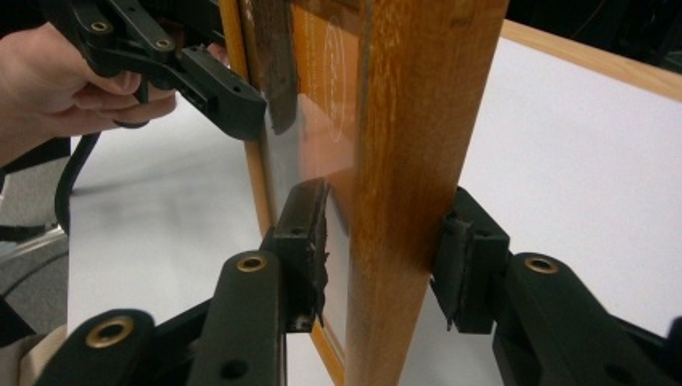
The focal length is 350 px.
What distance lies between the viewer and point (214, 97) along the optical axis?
5.47 inches

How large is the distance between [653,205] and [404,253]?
0.249 m

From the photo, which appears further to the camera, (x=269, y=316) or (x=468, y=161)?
(x=468, y=161)

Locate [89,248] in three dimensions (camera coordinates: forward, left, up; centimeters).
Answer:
(26.1, 18.9, -4.2)

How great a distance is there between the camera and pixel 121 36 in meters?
0.146

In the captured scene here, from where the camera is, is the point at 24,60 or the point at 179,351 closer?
the point at 179,351

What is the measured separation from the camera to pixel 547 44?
1.466 feet

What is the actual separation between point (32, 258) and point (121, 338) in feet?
4.559

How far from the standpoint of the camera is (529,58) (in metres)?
0.394

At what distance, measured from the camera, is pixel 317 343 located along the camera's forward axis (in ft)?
0.613

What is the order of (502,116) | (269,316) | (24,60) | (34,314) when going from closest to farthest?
(269,316) < (24,60) < (502,116) < (34,314)

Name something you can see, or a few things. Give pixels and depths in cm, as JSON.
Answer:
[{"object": "grained rail", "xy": [410, 161], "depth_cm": 6.5}]

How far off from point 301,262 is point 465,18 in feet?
0.174

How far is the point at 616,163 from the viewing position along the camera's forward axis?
0.867 feet

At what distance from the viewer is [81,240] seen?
26.8cm

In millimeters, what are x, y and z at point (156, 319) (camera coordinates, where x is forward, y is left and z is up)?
(215, 113, -78)

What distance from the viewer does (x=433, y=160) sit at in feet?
0.223

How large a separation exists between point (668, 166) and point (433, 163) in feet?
0.957
